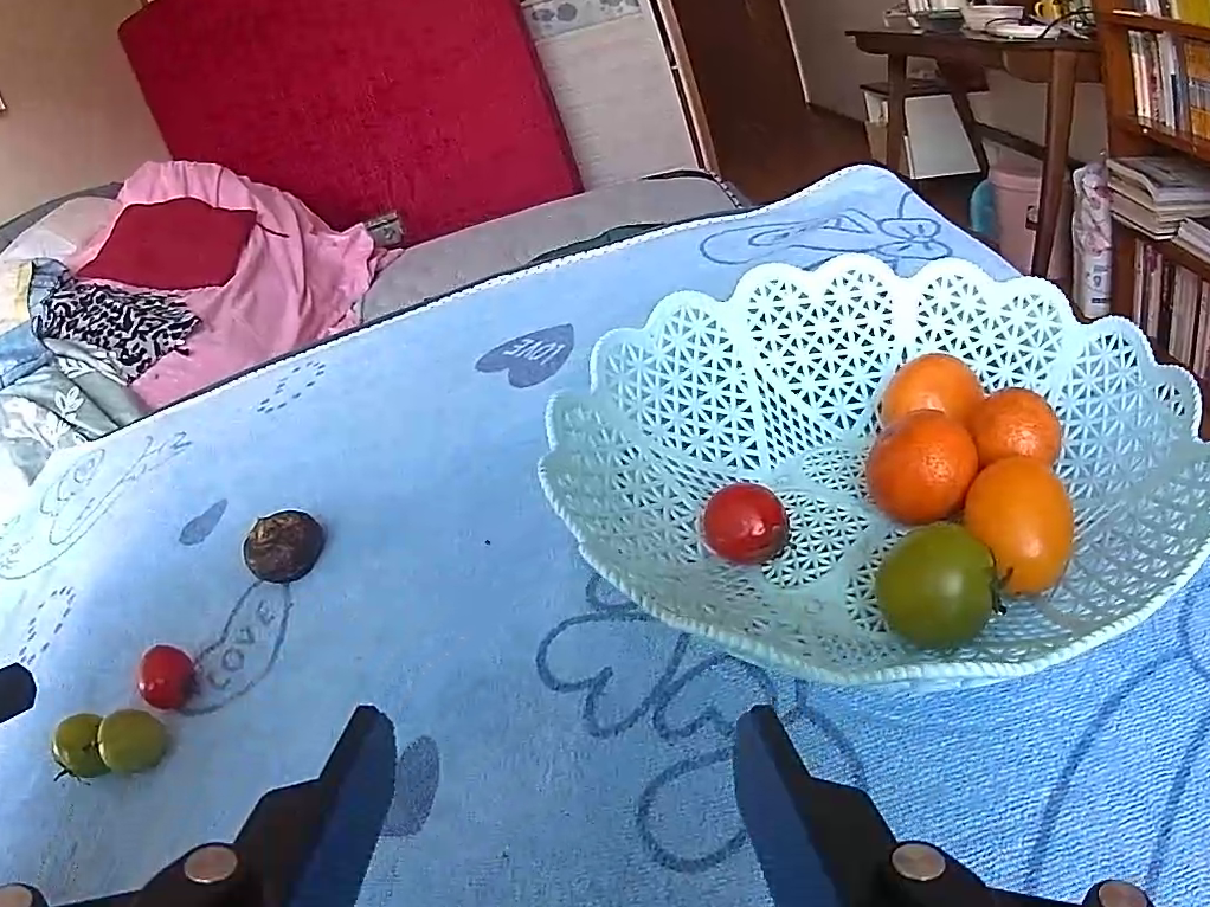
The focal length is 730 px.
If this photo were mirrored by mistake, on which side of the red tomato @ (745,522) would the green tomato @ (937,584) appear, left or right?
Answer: Left
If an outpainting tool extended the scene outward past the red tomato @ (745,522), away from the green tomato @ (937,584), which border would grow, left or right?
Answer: Left
